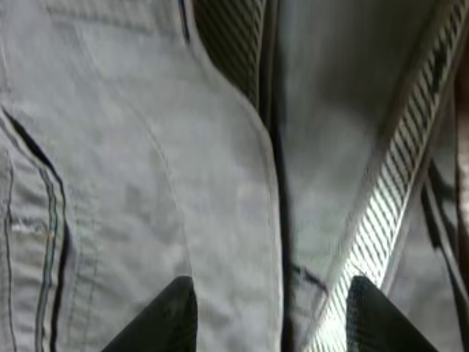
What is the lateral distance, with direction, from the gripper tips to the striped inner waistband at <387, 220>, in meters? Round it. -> 0.03 m to the right.
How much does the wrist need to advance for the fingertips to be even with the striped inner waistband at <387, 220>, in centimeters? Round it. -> 3 cm.
